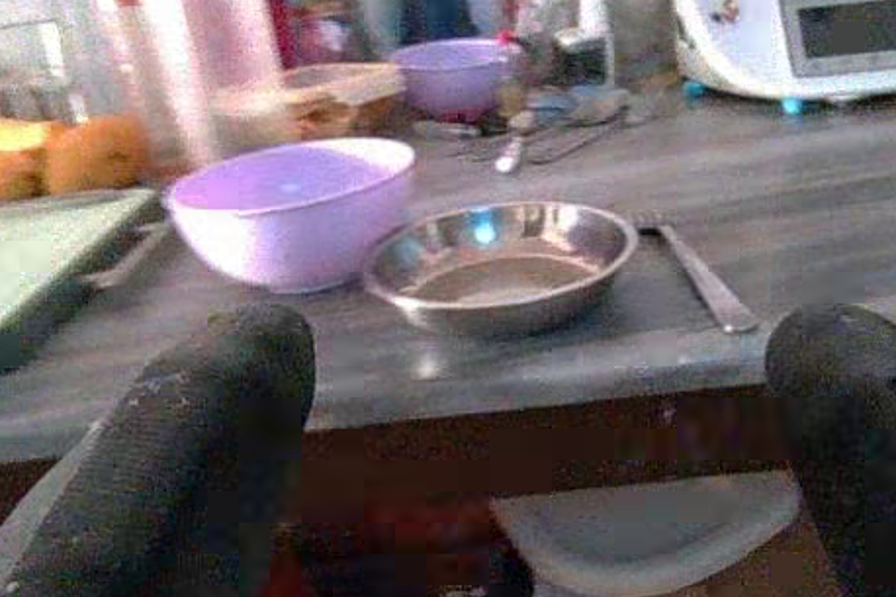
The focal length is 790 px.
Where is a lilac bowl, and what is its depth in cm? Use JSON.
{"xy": [290, 216], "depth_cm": 39.6}
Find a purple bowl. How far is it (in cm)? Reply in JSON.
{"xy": [456, 77], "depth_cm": 75.8}
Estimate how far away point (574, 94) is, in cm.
79.9
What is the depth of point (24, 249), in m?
0.526
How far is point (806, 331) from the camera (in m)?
0.098
